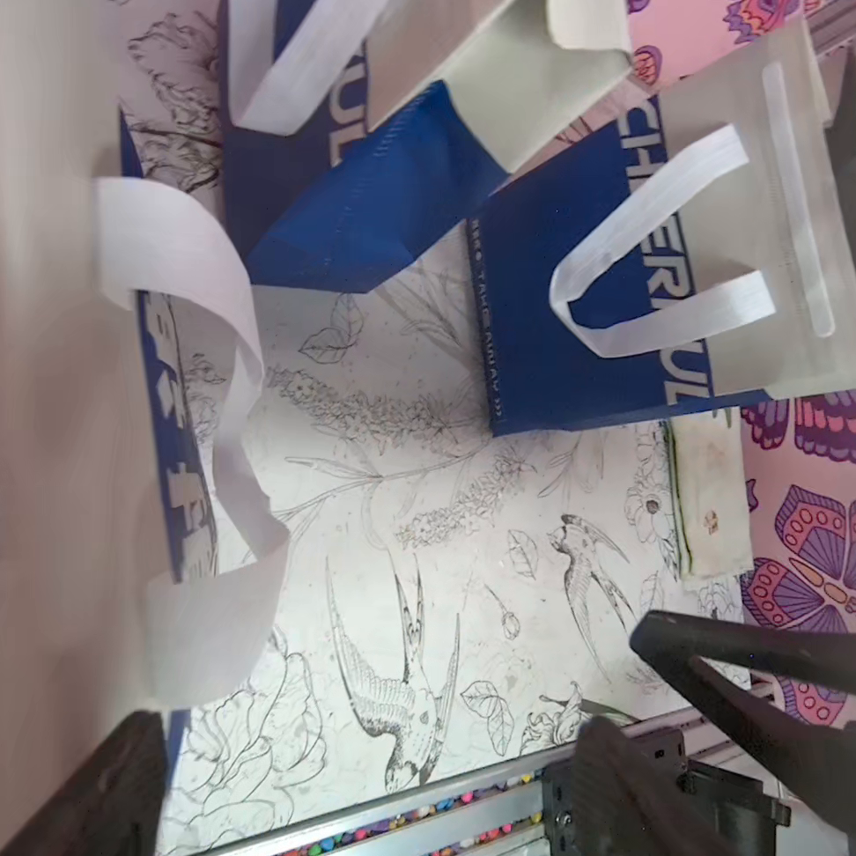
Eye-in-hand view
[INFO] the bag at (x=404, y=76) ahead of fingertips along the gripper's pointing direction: 8 in
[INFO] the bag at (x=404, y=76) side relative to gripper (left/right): Right
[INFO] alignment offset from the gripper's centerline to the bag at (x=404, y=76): Right by 1 in / up by 4 in
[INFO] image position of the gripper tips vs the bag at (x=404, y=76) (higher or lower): Lower
